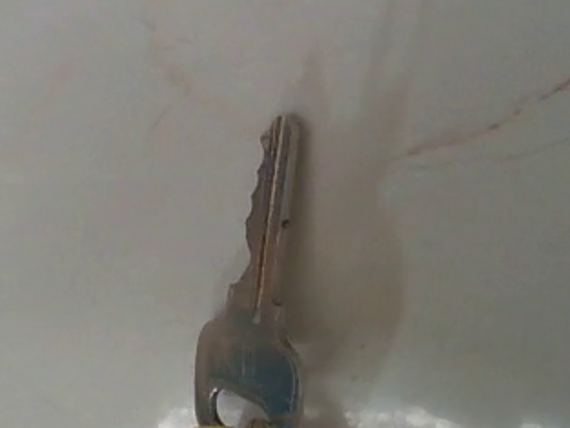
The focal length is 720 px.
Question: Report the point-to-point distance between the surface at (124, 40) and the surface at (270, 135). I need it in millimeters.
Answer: 29

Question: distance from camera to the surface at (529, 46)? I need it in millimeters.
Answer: 99

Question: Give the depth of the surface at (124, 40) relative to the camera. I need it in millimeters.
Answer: 115

